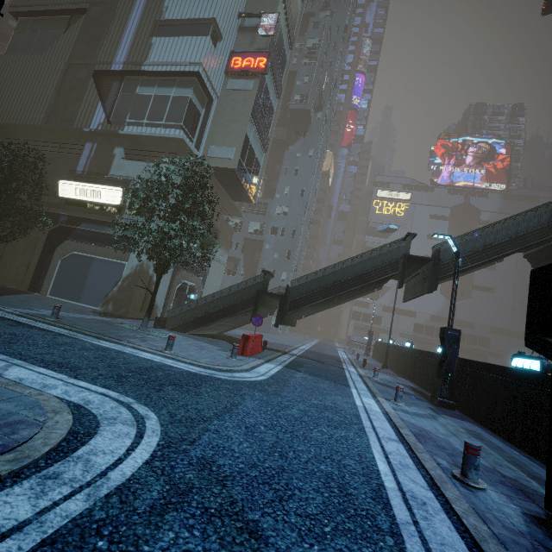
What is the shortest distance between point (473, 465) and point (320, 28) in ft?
170

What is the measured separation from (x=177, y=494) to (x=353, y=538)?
175cm

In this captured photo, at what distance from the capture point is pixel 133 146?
20094 millimetres

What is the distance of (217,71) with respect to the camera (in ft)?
70.1

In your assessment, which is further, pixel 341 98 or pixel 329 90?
pixel 341 98

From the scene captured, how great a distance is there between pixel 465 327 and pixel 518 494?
83143 mm

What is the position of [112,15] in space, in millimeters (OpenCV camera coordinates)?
(-13010, -20699, 21969)

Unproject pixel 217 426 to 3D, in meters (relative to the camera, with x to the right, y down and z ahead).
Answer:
(-0.94, 2.42, 4.44)

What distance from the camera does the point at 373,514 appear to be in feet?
10.1

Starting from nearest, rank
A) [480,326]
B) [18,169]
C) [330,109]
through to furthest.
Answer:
[18,169], [330,109], [480,326]

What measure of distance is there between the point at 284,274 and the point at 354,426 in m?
30.6

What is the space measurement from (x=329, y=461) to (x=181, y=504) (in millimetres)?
2353

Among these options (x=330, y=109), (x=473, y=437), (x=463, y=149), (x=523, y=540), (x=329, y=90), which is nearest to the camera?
(x=523, y=540)

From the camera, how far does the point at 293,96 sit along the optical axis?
37781 millimetres

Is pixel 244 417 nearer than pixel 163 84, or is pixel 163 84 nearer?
pixel 244 417

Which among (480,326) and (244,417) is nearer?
(244,417)

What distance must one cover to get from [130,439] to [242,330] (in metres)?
24.6

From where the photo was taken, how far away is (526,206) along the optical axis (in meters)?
72.9

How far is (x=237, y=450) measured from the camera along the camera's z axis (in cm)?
381

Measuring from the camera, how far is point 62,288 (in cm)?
1800

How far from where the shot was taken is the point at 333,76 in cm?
4069

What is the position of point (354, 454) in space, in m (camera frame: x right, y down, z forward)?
(1.28, 2.93, 4.52)

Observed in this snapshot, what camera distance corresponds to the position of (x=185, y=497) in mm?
2689
